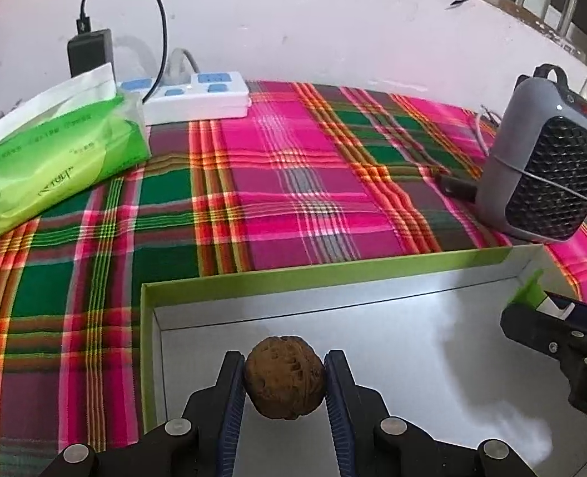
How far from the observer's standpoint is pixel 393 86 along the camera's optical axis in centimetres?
46.3

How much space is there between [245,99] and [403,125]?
0.182 meters

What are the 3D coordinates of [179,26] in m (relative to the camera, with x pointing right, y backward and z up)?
(-0.138, -0.355, 0.271)

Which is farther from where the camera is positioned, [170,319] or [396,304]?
[396,304]

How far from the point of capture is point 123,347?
13.7 cm

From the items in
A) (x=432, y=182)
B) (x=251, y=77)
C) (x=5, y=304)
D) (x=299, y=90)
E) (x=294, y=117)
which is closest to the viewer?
(x=5, y=304)

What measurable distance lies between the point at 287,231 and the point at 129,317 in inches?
4.01

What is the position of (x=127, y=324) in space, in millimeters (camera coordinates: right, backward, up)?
(-79, -145, -39)

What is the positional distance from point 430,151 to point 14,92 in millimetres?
547

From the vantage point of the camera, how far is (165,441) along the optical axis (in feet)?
0.211

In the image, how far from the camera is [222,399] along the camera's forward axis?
84 mm

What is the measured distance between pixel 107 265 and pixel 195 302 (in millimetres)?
69

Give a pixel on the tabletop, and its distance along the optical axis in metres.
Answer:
(61, 285), 0.154 metres

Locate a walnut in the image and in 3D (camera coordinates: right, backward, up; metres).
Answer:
(284,384), at (-0.003, -0.100, -0.045)

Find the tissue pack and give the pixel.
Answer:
[56,157]

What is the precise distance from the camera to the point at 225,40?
1.251 feet

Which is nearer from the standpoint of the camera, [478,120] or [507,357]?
[507,357]

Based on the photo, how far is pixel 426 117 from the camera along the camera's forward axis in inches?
16.15

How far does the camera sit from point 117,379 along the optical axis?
12.6cm

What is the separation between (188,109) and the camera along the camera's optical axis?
0.291 meters
